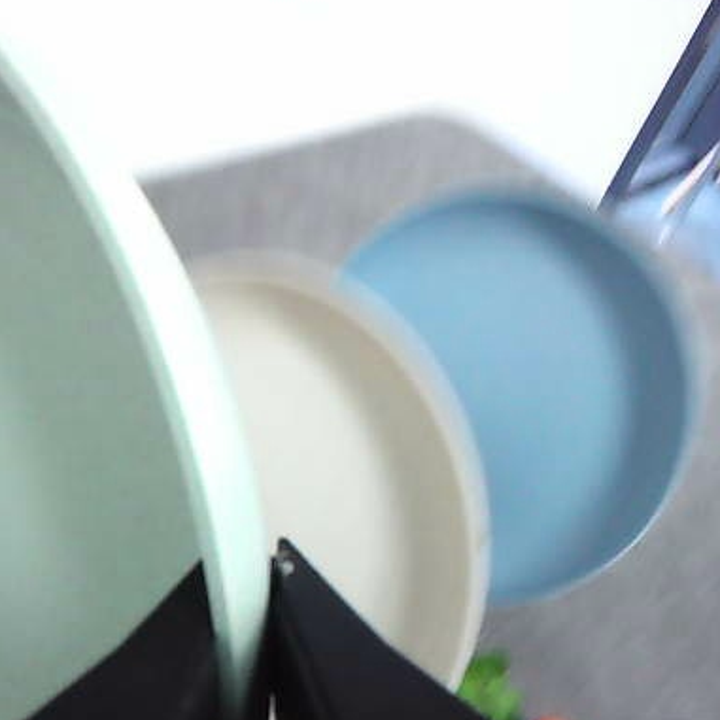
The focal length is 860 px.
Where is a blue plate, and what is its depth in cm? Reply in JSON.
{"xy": [547, 318], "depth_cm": 43.2}
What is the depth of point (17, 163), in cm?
14.9
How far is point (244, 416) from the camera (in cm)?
34.7
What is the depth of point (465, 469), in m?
0.275
